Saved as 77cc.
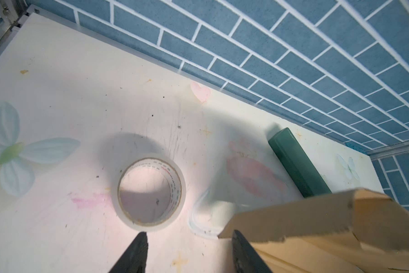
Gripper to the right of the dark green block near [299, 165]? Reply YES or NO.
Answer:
NO
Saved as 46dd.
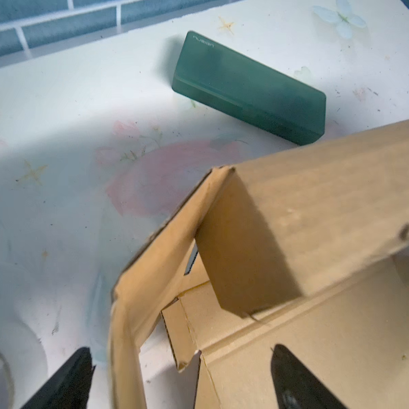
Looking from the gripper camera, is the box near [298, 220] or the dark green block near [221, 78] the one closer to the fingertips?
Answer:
the box
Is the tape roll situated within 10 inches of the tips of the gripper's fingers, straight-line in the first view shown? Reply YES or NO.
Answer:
YES
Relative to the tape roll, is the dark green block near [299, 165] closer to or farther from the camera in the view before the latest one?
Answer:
farther
